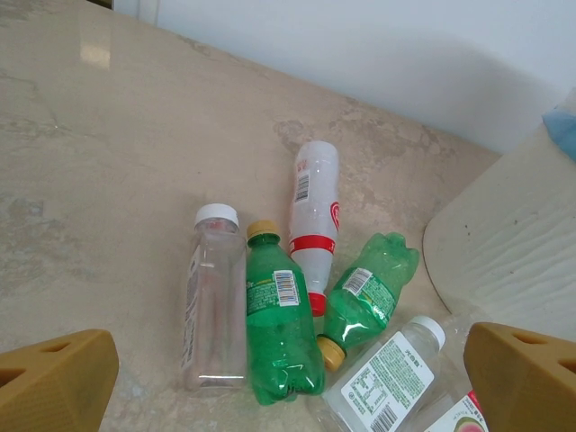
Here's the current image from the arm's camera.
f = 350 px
**If y grows downward from the top of the photo, does the frosted white bottle at x=315, y=209 have a smaller y than the green bottle at x=363, y=299?
Options: no | yes**
yes

**Cutting away the image from the top down, is the frosted white bottle at x=315, y=209 gone before the green bottle at x=363, y=299?
Options: no | yes**
yes

